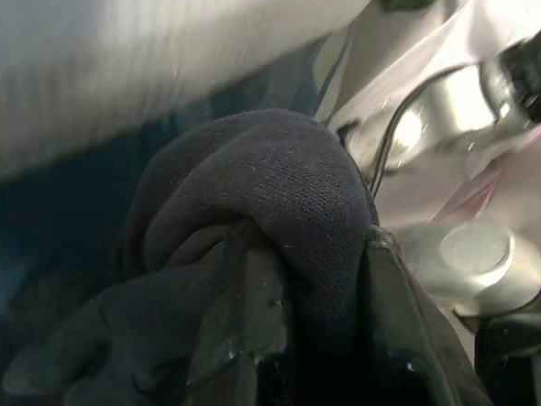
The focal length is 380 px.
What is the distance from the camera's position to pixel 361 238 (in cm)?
7.1

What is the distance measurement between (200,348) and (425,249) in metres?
0.330

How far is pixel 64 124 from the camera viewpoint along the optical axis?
175mm

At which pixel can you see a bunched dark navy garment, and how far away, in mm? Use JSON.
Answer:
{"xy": [256, 187], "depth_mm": 76}

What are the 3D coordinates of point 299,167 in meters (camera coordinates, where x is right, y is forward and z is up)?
(0.006, 0.074, 0.007)

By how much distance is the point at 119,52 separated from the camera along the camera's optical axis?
0.511ft

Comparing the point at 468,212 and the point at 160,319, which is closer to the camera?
the point at 160,319

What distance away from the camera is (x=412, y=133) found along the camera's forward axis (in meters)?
0.295

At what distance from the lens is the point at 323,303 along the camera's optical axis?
0.065 m

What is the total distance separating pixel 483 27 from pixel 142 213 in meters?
0.419

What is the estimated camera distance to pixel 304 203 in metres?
0.069

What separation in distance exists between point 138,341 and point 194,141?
6.7 cm

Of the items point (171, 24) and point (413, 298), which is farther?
point (171, 24)

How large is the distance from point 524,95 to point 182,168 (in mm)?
224

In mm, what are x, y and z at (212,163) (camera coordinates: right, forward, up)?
(-15, 94, 10)

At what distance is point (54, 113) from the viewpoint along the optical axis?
164 millimetres

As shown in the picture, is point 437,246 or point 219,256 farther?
point 437,246

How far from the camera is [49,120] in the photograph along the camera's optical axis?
0.166m
